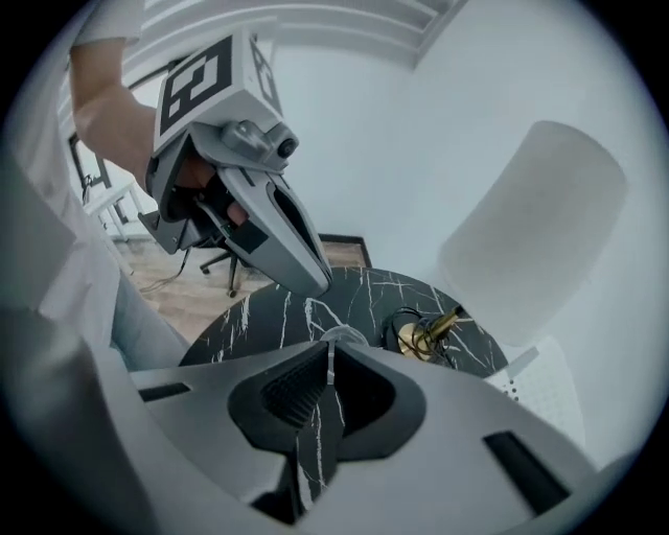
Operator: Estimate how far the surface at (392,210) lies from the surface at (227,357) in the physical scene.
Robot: 44.6 in
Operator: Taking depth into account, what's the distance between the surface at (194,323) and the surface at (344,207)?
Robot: 57.9 in
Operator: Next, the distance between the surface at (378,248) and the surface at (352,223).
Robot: 14.9 in
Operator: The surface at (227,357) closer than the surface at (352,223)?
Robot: Yep
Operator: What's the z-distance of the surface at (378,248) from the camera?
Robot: 50.1 in
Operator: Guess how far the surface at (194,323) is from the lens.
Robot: 33.2 in
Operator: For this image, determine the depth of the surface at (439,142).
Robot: 20.8 in
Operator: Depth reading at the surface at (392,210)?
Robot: 40.3 in
